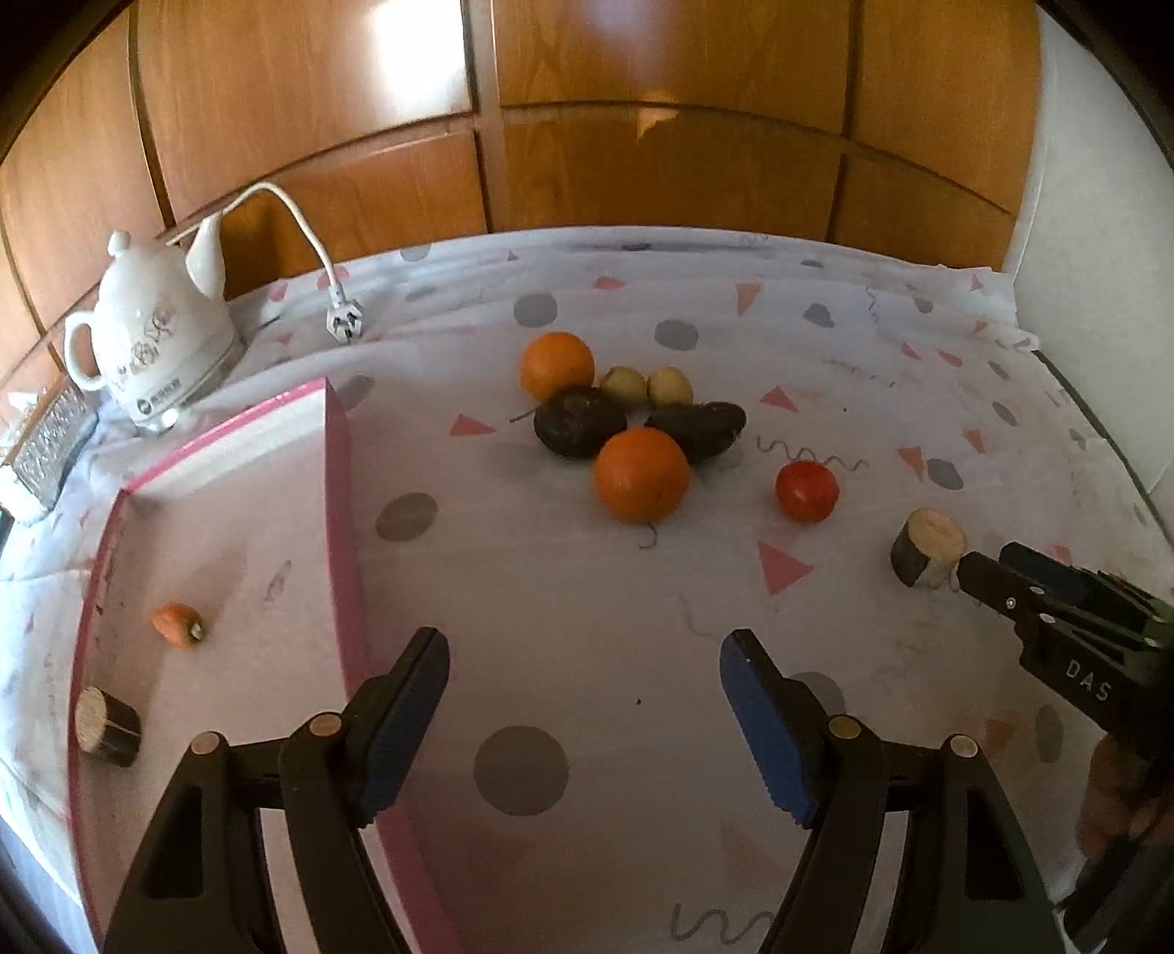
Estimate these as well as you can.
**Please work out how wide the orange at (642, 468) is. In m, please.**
~0.038 meters

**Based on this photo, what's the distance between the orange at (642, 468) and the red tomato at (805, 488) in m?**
~0.075 meters

